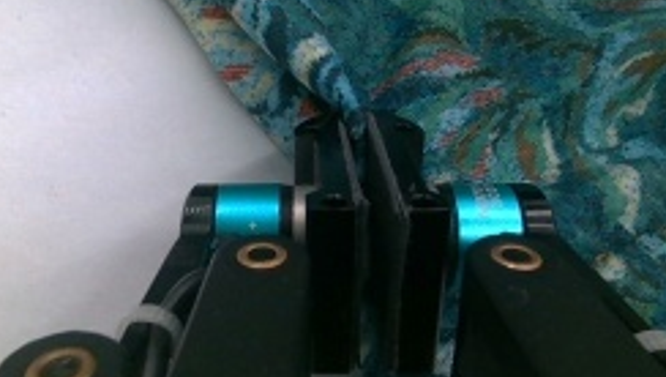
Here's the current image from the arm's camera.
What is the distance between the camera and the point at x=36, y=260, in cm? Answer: roughly 10.1cm
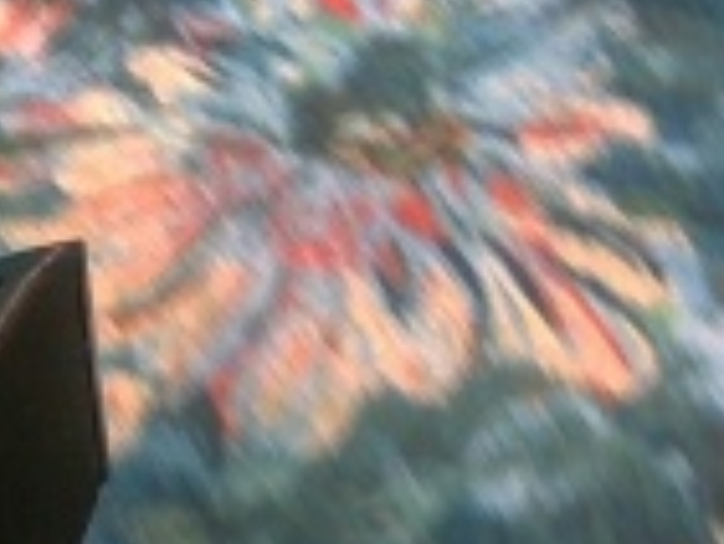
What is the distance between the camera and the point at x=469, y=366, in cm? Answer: roughly 18.6cm
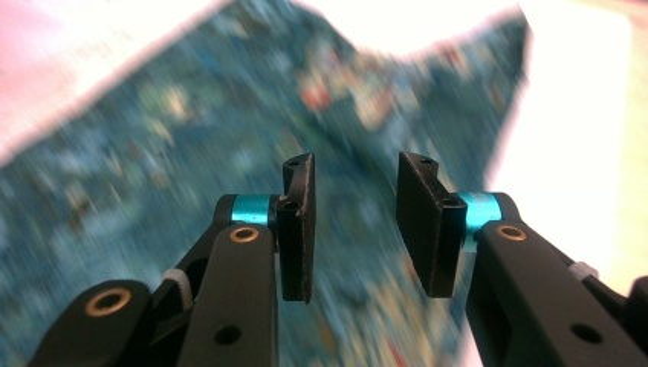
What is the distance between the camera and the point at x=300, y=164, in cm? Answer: roughly 10.5cm
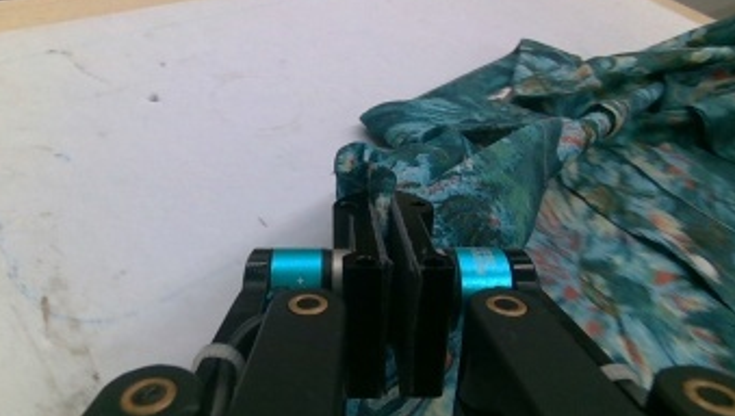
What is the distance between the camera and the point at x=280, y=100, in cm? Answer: roughly 26.6cm
